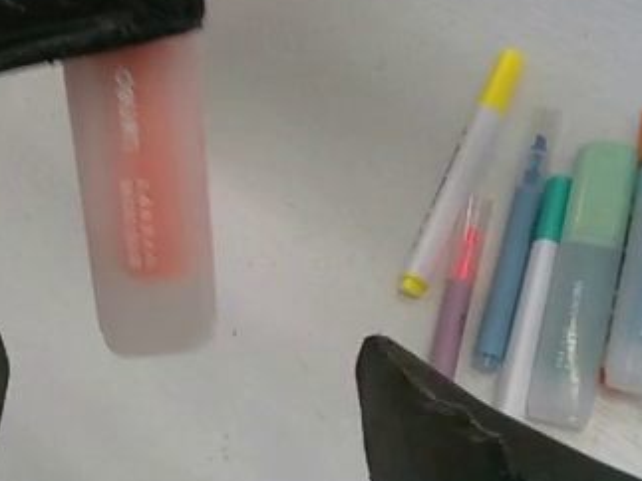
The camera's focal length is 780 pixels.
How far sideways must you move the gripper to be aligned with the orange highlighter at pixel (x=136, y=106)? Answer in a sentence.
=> Measured left/right from the fingertips, the orange highlighter at pixel (x=136, y=106) sits 0.7 cm left.
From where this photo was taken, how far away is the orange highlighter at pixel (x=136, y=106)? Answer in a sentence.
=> The estimated depth of the orange highlighter at pixel (x=136, y=106) from the camera is 12.9 cm.
